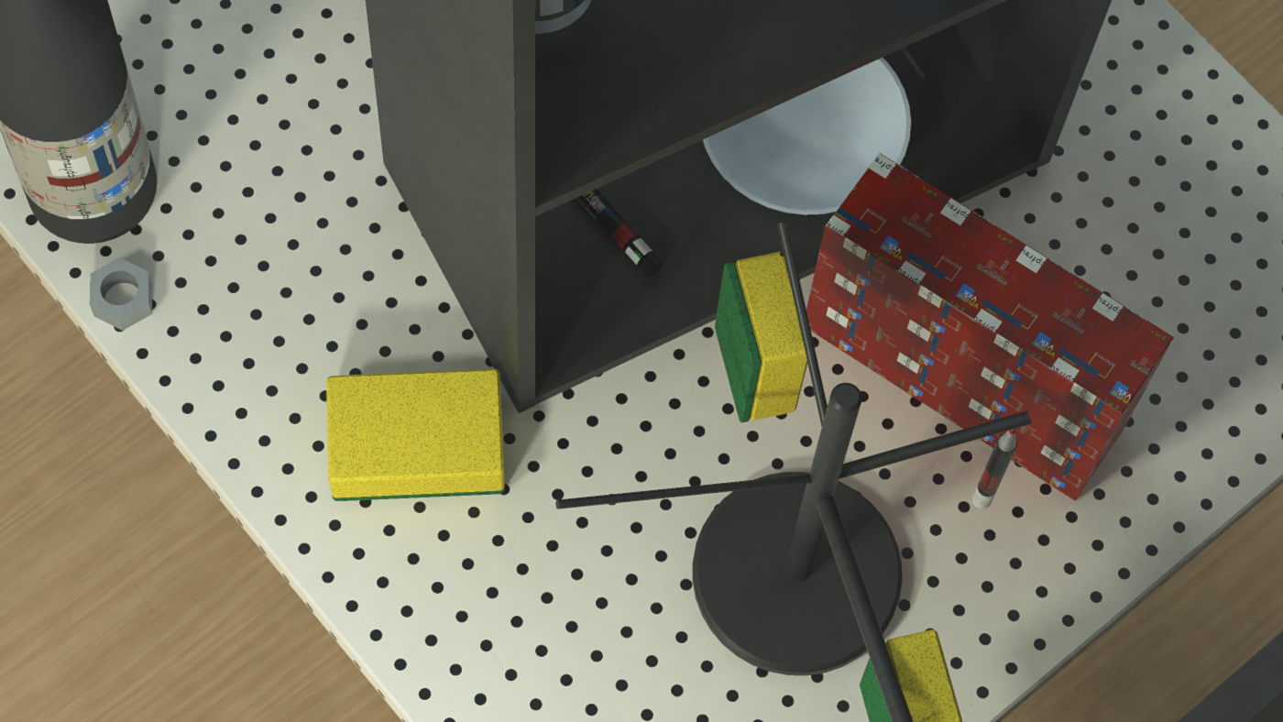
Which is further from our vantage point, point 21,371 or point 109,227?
point 21,371

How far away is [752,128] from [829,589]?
0.330 m

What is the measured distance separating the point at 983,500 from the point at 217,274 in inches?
21.08

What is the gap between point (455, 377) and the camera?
6.125 ft

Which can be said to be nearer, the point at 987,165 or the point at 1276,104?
the point at 987,165

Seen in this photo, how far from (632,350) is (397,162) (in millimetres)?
200

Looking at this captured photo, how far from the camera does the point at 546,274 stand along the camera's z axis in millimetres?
1927

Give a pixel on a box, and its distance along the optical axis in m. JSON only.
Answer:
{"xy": [980, 324], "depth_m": 1.762}

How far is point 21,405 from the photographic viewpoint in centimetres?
255.1

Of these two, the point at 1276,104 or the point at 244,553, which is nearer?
the point at 244,553

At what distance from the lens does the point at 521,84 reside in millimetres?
1468

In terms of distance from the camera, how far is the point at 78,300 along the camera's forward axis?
1921mm

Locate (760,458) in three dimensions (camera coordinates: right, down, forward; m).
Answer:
(0.078, 0.064, 1.897)

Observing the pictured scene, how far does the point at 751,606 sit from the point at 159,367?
16.63 inches

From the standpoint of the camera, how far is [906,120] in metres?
1.944

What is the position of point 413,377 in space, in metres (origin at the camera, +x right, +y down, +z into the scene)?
(-0.147, 0.011, 1.866)

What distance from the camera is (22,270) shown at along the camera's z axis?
259.9 cm

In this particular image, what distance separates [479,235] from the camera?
5.721ft

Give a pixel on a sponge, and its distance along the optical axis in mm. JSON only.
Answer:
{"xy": [761, 337], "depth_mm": 1643}
